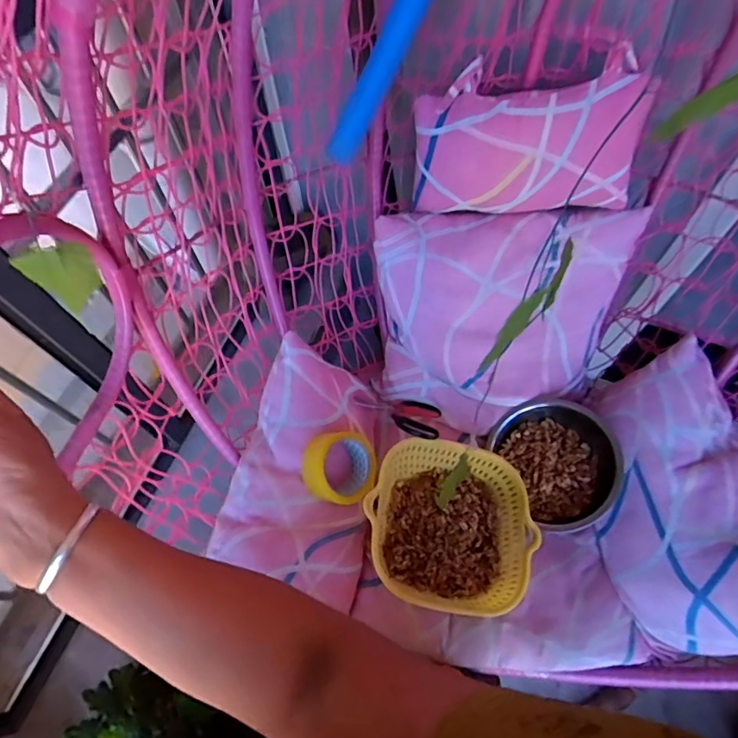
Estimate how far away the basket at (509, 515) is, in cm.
74.4
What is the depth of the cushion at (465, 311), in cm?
85.9
